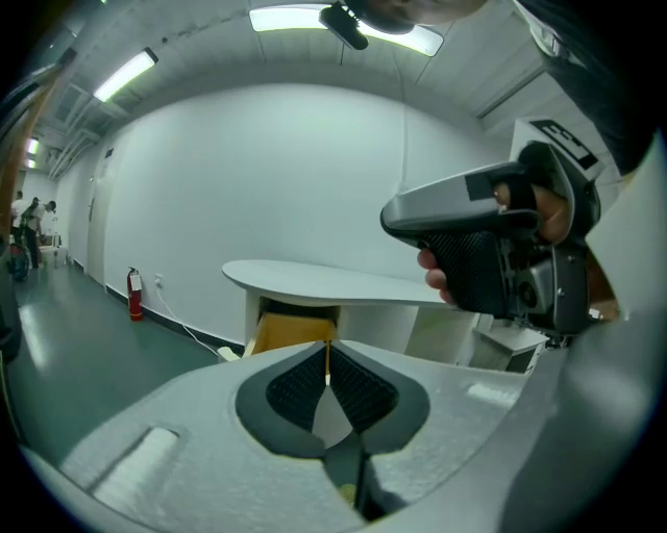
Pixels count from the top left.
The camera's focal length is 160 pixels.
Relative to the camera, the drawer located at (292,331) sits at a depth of 47.8 centimetres.
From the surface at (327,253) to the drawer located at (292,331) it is 57.9 centimetres.
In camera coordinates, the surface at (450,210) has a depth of 8.8 centimetres.
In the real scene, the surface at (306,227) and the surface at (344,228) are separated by 23.2 centimetres, point to point.
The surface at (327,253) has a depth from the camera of 96.9 centimetres.
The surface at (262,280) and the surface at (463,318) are 83.0 centimetres apart.
